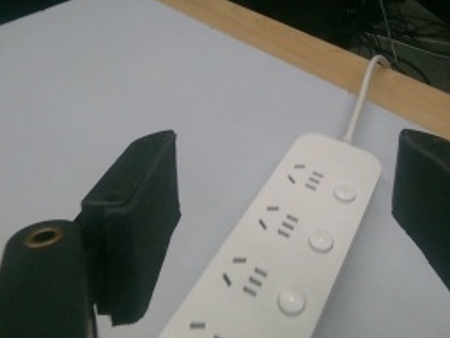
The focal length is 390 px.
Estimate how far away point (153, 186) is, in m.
0.080
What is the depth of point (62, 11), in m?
0.514
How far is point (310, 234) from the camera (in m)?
0.236
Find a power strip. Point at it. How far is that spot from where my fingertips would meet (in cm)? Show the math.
Where the fingertips would meet: pixel (276, 154), depth: about 11.2 cm
Power strip: pixel (256, 301), depth: about 20.5 cm
Forward = object depth - fingertip depth = 20.5 - 11.2 = 9.3 cm
Right of the fingertips: about -0.3 cm
Down from the fingertips: about 8.4 cm
Distance = sqrt(forward^2 + right^2 + down^2) = sqrt(9.3^2 + (-0.3)^2 + 8.4^2) = 12.5 cm
